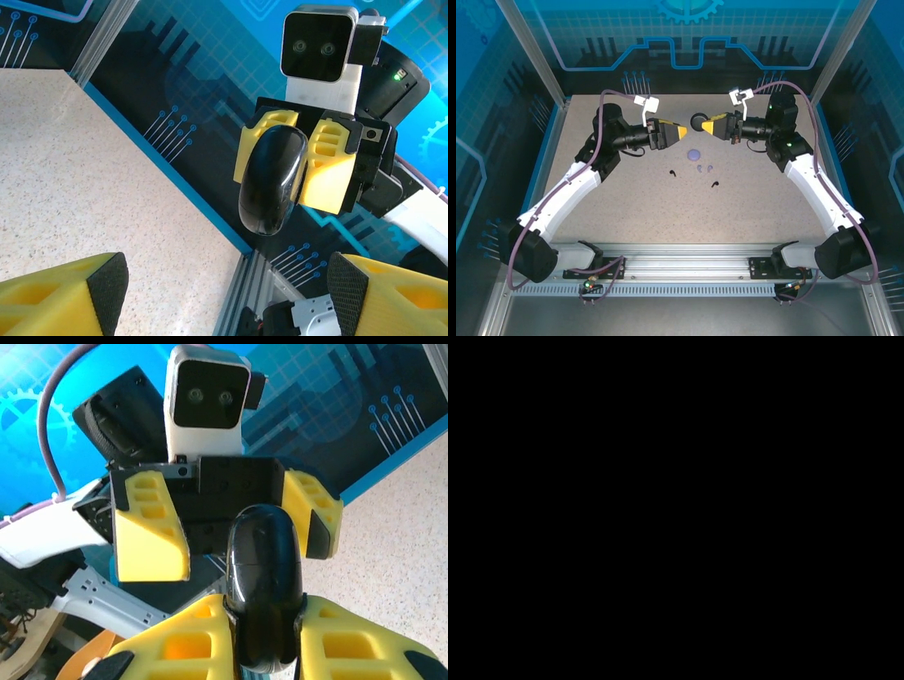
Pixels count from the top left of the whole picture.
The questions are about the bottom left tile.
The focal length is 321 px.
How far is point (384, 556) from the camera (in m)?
0.590
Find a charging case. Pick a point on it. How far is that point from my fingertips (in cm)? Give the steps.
Where the fingertips would meet: pixel (267, 615), depth ≈ 9.3 cm
Charging case: pixel (263, 596), depth ≈ 7.9 cm
Ahead = object depth - fingertip depth = 7.9 - 9.3 = -1.4 cm
Right of the fingertips ≈ -0.1 cm
Down from the fingertips ≈ -1.0 cm
Total distance = sqrt(ahead^2 + right^2 + down^2) = sqrt((-1.4)^2 + (-0.1)^2 + (-1.0)^2) = 1.7 cm
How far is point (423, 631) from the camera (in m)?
0.446
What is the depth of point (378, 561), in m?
0.588
